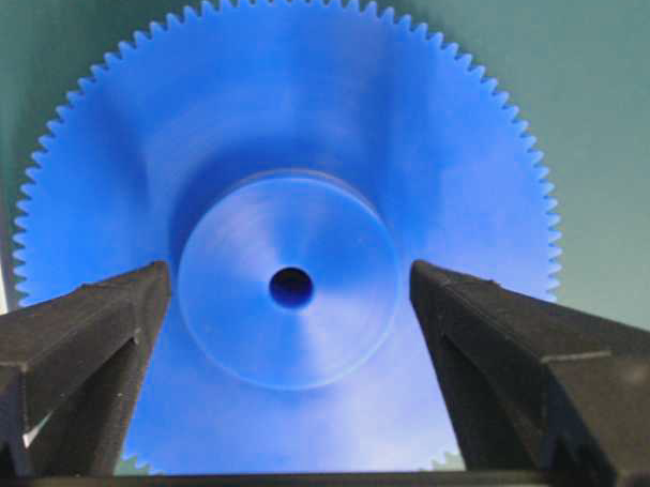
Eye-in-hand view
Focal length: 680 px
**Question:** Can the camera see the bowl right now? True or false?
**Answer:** False.

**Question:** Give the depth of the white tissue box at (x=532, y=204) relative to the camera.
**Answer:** Can't see any white tissue box.

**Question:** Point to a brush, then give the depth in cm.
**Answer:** Not in view.

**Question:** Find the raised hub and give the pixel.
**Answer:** (x=287, y=279)

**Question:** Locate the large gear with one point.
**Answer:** (x=287, y=206)

